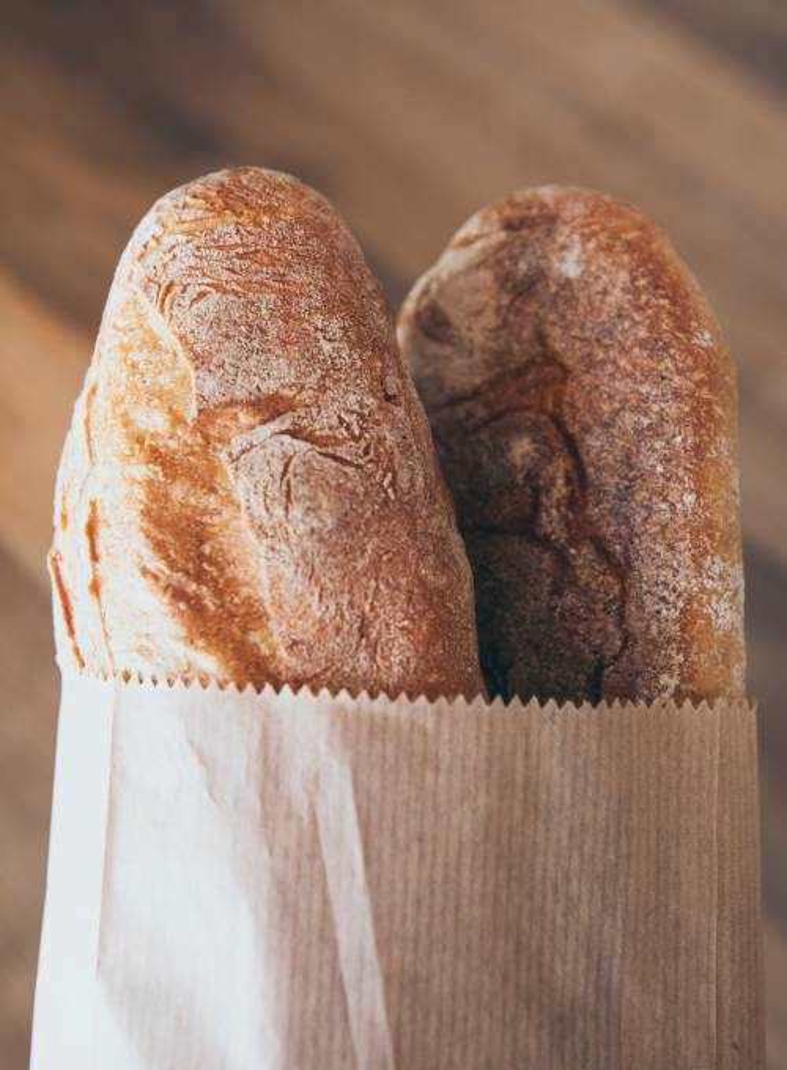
In this photo, of the paper bag at x=397, y=881 and the second bread loaf at x=584, y=452, the one closer to the camera is the paper bag.
The distance from the paper bag at x=397, y=881 to the crusty bread loaf at x=258, y=461 is 81 mm.
A grasp on the crusty bread loaf at x=258, y=461 requires a jaw opening of about 72 mm.
In reality, the second bread loaf at x=584, y=452 is 62 mm wide.
